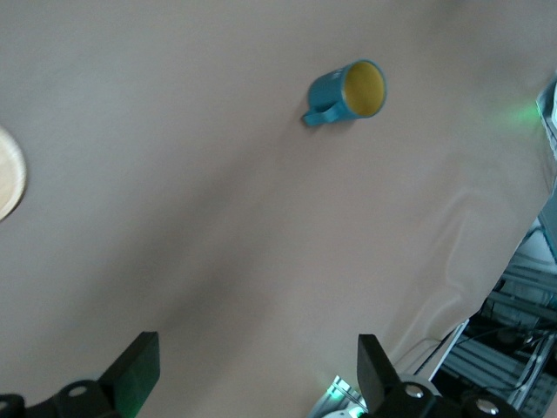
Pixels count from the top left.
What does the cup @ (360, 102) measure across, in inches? 2.7
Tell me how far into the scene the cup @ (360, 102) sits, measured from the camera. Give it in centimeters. 52.7
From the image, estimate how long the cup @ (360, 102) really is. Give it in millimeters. 116
